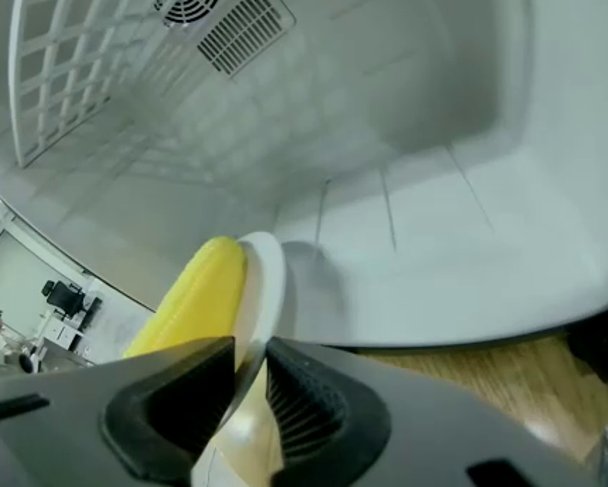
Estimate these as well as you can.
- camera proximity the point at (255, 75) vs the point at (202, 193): The point at (255, 75)
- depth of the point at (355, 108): 22 centimeters
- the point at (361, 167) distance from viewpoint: 22 centimeters
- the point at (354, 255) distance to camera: 16 centimeters
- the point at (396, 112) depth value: 22 centimeters
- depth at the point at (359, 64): 18 centimeters
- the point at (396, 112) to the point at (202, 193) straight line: 28 centimeters
